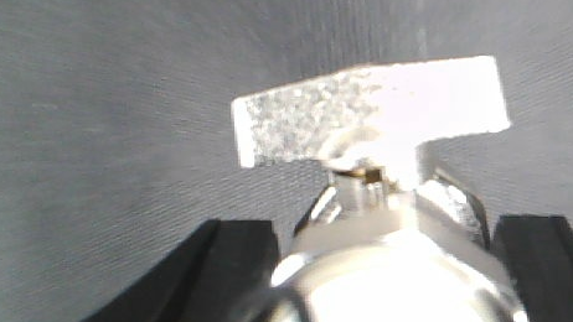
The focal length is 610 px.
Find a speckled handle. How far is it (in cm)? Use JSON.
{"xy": [371, 113], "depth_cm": 10.2}
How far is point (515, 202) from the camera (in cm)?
21.4
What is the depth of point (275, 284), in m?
0.094
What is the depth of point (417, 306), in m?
0.089
